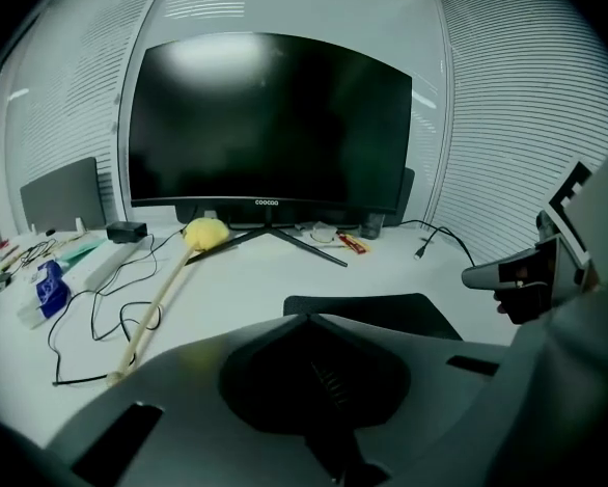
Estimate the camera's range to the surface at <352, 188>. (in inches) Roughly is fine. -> Roughly 12 inches.
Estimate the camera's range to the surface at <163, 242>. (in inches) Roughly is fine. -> Roughly 12 inches.
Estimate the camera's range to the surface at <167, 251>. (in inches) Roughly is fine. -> Roughly 11 inches.
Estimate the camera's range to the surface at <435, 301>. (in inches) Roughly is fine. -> Roughly 10 inches.
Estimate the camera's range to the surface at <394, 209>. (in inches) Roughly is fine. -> Roughly 13 inches.
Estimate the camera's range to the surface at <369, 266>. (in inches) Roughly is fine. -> Roughly 13 inches.
